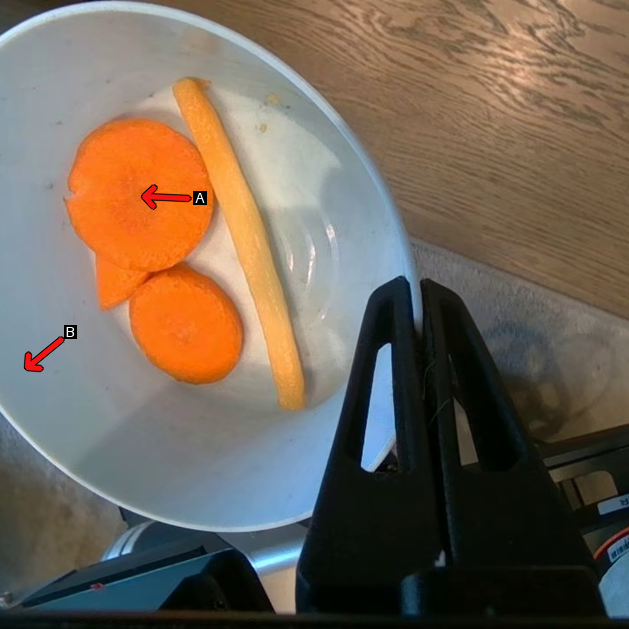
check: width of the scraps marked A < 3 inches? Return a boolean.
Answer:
True
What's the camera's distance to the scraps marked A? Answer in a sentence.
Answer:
The range from the camera to the scraps marked A is 6.1 inches.
